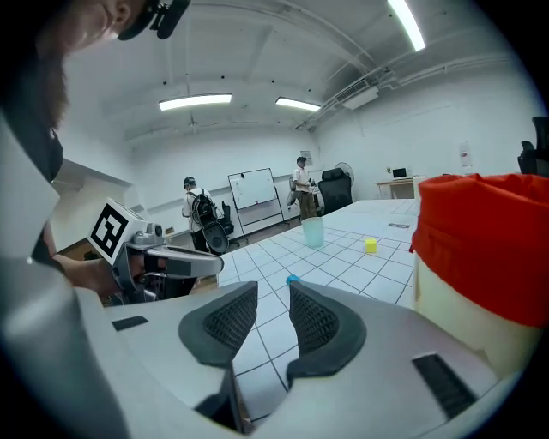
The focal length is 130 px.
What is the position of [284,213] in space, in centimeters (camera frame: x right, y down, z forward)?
(36.4, -12.3, 402.1)

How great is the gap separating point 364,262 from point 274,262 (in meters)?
0.272

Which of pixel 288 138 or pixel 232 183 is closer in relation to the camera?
pixel 232 183

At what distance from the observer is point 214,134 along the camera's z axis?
3.096m

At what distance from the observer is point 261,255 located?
1.665 feet

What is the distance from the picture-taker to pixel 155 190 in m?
2.555

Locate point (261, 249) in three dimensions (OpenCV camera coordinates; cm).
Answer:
(-5.1, 14.3, 56.6)

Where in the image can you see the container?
(489, 249)

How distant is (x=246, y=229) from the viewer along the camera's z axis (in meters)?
3.542

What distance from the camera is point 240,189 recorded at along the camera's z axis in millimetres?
3326

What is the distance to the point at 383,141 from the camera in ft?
8.264

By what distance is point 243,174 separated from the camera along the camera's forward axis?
334.1 cm

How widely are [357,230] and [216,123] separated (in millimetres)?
3916

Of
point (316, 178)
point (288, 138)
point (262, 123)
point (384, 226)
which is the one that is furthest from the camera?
point (316, 178)

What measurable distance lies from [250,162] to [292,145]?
5.525 ft

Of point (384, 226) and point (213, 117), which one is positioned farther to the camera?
point (213, 117)

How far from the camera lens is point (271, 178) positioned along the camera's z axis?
3.682 m

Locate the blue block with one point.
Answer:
[293,278]

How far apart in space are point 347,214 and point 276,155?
3714mm
